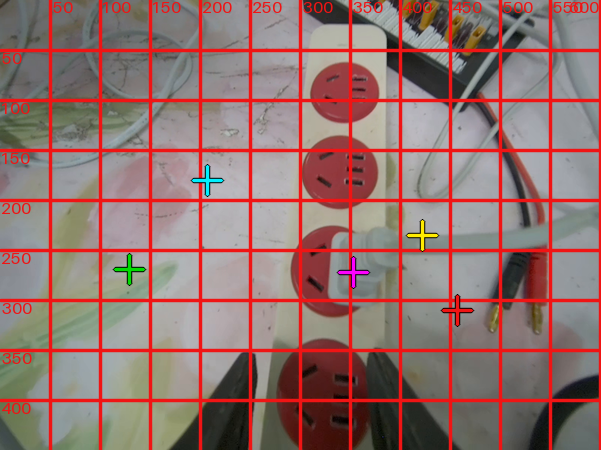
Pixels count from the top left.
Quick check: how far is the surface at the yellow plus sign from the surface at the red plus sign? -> 0.039 meters.
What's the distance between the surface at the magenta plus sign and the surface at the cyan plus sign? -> 0.119 meters.
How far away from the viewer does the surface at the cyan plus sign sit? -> 0.164 meters.
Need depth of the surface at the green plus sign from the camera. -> 0.152 meters.
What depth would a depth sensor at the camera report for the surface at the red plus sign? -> 0.128 meters.
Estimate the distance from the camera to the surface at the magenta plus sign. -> 0.084 meters.
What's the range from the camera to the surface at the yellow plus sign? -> 0.140 meters.
